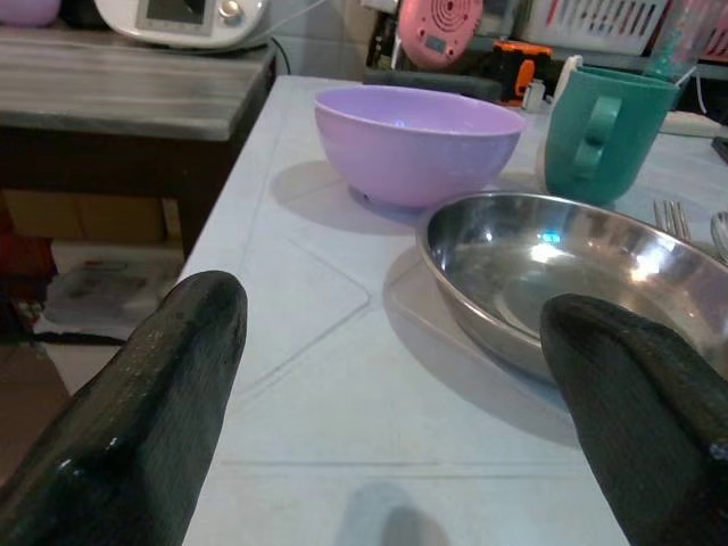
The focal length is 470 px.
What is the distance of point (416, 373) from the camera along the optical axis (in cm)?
18.9

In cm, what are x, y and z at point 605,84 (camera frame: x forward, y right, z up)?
(31.2, 16.1, 12.7)

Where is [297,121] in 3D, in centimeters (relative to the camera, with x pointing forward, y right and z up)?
(50.0, -7.7, 16.4)

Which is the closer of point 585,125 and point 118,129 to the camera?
point 585,125

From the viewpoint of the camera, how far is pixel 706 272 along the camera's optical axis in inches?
9.11

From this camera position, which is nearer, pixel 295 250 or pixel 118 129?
pixel 295 250

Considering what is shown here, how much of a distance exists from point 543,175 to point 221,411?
353 mm

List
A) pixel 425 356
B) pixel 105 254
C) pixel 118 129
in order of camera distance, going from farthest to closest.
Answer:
pixel 105 254, pixel 118 129, pixel 425 356

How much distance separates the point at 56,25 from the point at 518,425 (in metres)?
1.03

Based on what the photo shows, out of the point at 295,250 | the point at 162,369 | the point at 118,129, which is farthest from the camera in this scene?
the point at 118,129

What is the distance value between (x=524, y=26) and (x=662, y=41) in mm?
220

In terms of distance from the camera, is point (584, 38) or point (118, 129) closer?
point (118, 129)

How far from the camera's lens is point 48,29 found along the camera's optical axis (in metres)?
0.79

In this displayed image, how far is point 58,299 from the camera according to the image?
881 mm

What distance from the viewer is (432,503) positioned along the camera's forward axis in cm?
14.1

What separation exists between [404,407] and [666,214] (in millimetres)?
323

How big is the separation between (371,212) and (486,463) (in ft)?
0.64

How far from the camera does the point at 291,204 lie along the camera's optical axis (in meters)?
0.32

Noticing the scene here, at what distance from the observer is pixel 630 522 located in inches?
2.84

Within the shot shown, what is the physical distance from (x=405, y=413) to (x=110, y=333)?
0.84 metres

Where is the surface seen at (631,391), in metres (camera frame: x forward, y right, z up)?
(0.071, 0.041, -0.018)

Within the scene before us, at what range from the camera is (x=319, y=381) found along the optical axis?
0.586 feet

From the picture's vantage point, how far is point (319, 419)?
0.537ft
